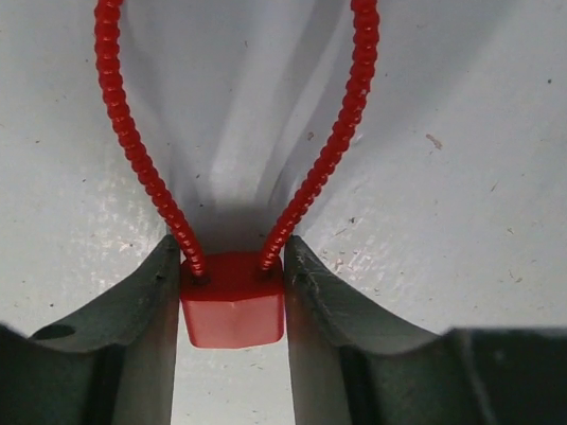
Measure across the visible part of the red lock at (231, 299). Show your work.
Real size ≈ 3.0 cm
Edge pixels: (230, 252), (234, 348)
Apparent size = √((234 − 230)² + (348 − 252)²) = 96 px
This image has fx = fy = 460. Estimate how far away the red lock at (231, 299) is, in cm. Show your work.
Depth = focal length × real size / apparent size = 460 × 3.0 / 96 = 14.4 cm
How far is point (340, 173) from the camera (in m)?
0.14
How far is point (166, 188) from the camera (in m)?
0.12
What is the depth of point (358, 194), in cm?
14.1
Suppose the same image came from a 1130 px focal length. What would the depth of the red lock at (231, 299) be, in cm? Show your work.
Depth = focal length × real size / apparent size = 1130 × 3.0 / 96 = 35.3 cm
